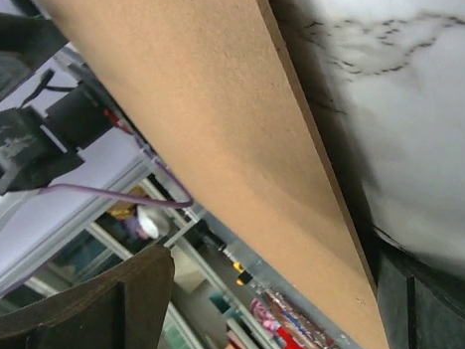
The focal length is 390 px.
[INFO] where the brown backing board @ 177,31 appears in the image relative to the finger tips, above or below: above
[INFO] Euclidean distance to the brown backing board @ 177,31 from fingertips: 81 mm
